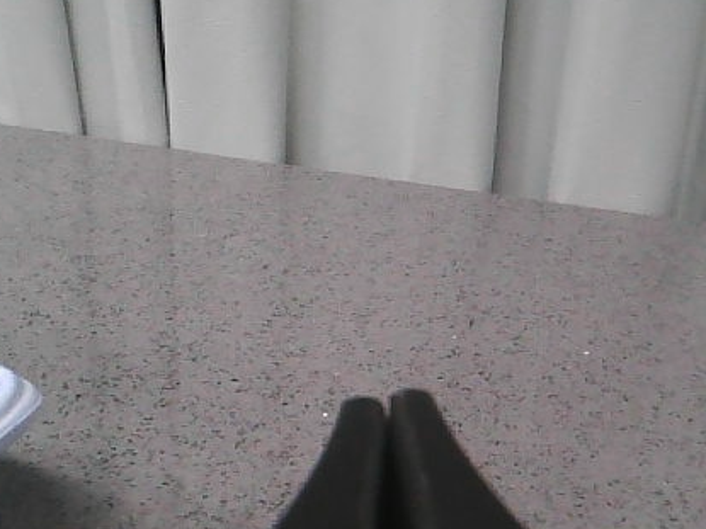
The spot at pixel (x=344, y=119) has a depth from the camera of 658 millimetres.
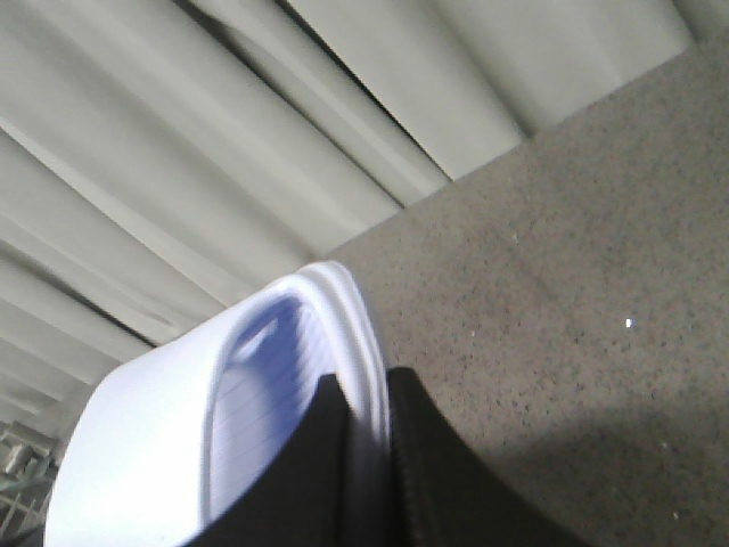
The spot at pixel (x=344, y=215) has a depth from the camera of 715 millimetres.
